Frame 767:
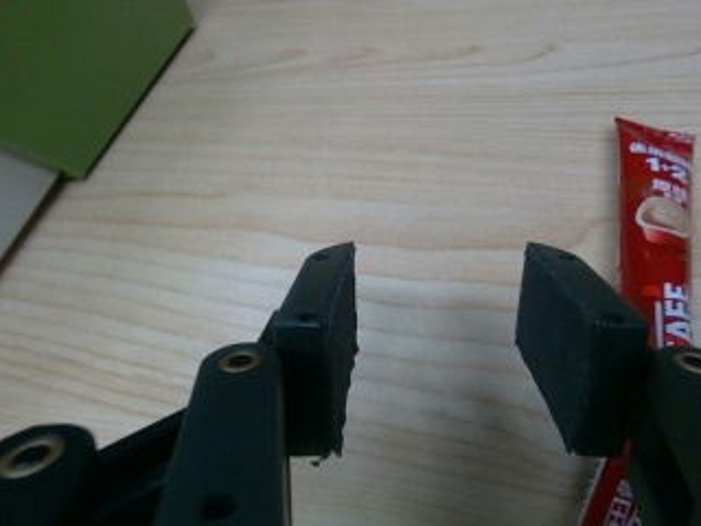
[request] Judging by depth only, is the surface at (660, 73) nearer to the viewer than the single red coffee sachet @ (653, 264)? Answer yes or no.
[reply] no
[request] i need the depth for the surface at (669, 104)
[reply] 6.5 inches
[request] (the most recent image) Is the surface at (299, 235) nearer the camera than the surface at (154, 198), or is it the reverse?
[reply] the surface at (299, 235)
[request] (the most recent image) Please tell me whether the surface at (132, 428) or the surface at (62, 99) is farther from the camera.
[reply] the surface at (62, 99)
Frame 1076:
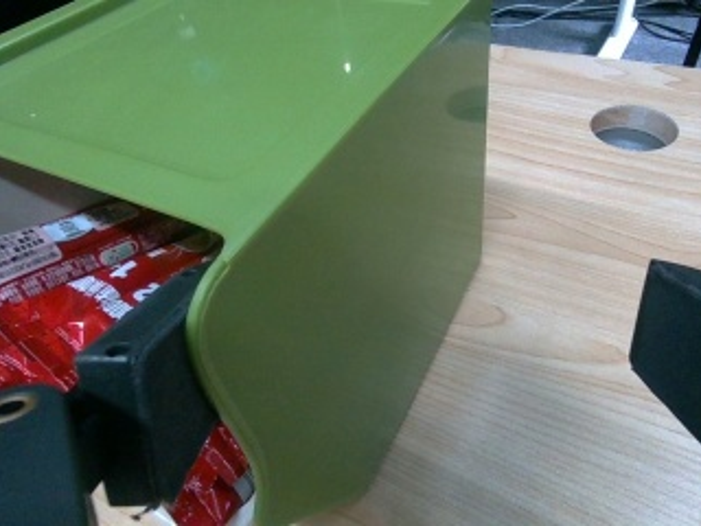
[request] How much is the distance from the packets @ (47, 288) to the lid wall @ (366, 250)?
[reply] 4.6 inches
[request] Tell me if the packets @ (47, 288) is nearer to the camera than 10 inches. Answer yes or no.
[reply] yes
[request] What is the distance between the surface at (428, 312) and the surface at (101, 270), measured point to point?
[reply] 4.6 inches
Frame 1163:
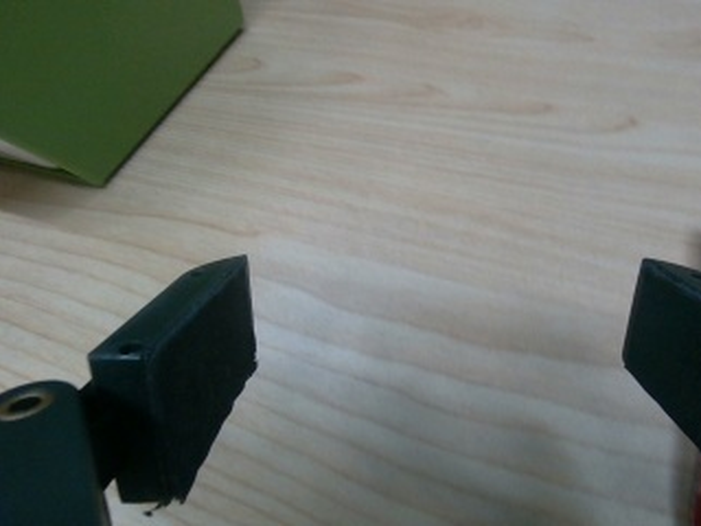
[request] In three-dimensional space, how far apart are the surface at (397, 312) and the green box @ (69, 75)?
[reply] 5.2 inches
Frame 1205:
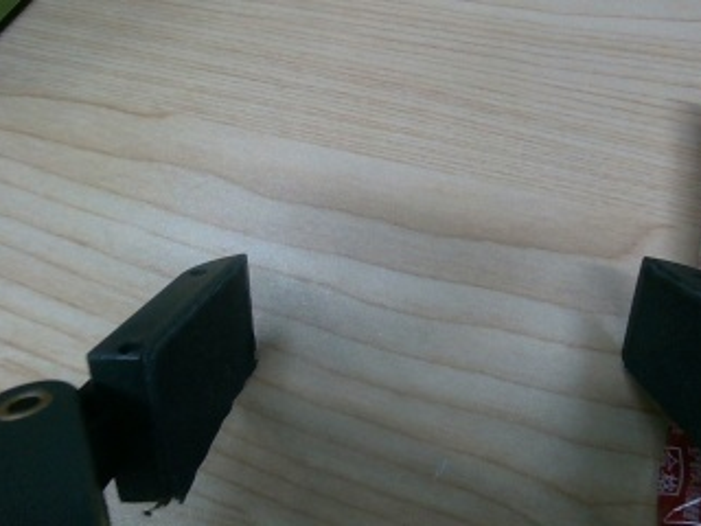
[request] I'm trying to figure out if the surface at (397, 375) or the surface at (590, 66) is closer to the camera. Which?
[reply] the surface at (397, 375)
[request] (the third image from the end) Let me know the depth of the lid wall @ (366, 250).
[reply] 4.5 inches
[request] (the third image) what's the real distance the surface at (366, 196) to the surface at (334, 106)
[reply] 2.2 inches
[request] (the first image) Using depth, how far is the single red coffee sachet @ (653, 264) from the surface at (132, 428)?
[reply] 5.6 inches
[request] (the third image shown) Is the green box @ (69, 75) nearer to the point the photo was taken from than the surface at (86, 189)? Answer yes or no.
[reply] yes
